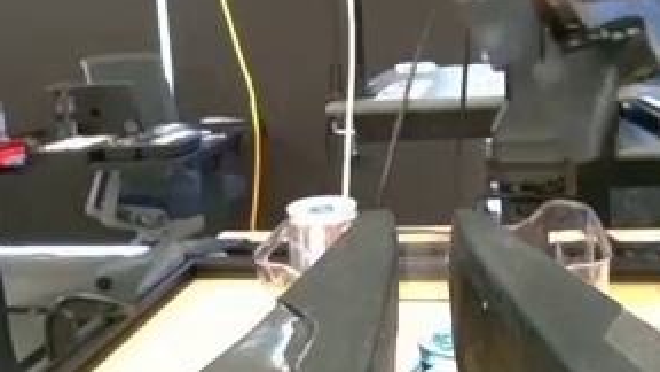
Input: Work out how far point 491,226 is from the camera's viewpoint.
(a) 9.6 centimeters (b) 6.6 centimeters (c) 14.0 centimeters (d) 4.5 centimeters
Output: a
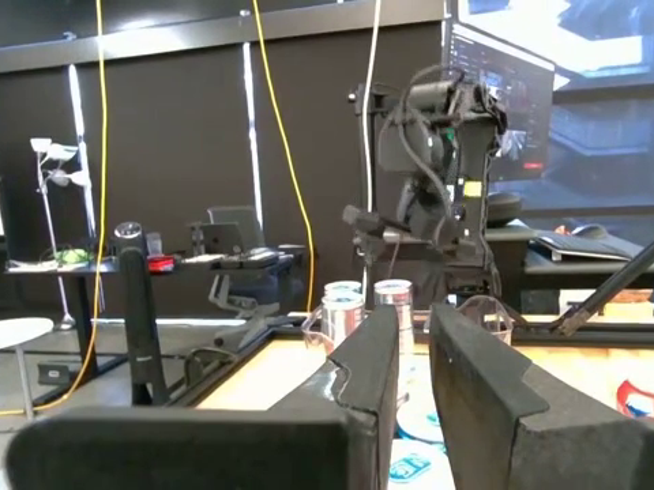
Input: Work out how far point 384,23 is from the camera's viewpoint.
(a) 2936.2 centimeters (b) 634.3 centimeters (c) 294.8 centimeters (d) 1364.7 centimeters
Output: c
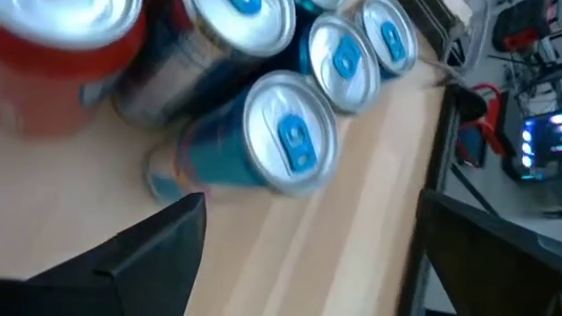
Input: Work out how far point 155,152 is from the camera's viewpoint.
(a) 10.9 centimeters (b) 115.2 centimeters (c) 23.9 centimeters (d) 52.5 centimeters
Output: c
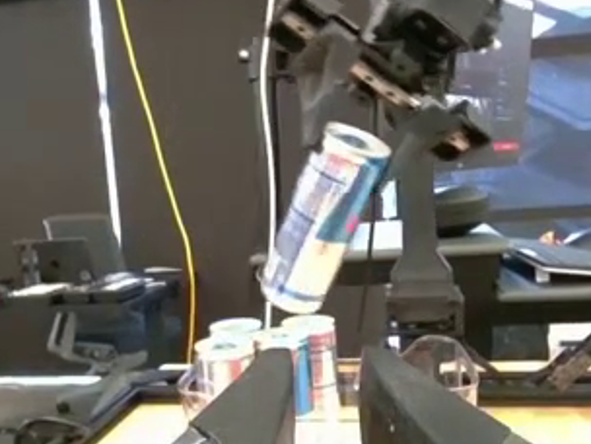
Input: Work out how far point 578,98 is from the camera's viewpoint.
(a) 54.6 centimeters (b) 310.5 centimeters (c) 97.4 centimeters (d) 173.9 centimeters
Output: b
